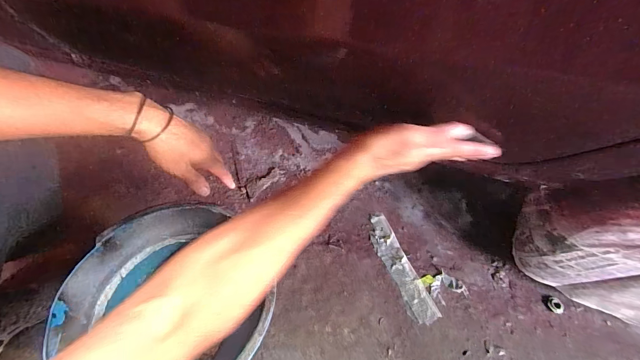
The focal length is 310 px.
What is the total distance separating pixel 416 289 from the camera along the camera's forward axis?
647mm

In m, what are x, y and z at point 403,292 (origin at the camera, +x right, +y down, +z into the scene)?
(0.175, 0.237, 0.641)

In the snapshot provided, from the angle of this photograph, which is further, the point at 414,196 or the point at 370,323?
the point at 414,196

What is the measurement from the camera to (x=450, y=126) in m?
0.331

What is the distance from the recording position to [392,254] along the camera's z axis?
689mm

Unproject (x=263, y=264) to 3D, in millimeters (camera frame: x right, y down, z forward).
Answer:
(-53, 80, 288)

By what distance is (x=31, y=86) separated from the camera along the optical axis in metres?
0.314

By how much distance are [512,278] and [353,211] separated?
1.222ft

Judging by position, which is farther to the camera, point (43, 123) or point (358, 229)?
point (358, 229)

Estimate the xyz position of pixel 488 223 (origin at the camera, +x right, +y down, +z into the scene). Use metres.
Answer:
(0.398, 0.102, 0.723)

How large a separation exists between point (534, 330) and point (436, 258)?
221 mm

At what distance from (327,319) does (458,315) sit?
269 millimetres

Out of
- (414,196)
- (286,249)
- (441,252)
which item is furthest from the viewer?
(414,196)

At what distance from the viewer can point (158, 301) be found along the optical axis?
0.258m

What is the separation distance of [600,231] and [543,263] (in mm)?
152

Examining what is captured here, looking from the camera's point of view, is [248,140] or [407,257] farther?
[248,140]

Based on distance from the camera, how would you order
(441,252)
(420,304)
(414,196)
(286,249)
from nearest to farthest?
1. (286,249)
2. (420,304)
3. (441,252)
4. (414,196)

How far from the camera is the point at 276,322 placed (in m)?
0.597

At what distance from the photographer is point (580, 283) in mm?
563

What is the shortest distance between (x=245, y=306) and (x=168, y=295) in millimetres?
66

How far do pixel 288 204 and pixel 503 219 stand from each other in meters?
0.612

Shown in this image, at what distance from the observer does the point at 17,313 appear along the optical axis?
0.493m

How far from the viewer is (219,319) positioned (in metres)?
0.263
